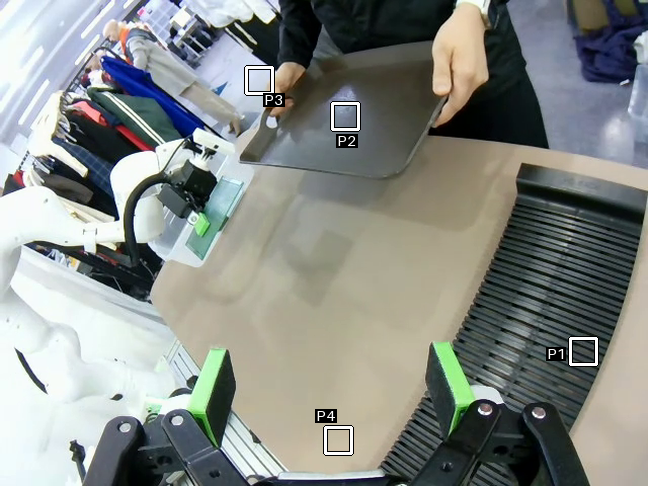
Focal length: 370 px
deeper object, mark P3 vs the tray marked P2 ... mark P3
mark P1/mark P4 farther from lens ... mark P4
